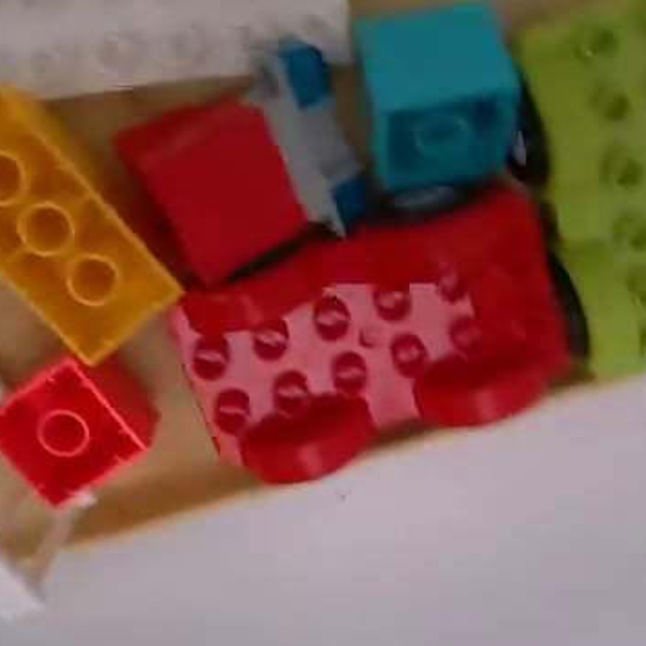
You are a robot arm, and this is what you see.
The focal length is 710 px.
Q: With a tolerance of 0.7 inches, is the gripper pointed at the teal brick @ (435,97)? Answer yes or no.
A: no
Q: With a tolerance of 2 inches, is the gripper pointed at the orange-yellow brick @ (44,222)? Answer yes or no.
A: no
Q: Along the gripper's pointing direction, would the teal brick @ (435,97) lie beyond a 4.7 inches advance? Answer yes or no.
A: no
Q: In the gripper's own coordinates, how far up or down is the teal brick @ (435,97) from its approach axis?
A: 3.2 centimetres up
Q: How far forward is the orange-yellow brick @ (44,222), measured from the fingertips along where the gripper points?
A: 8.6 centimetres
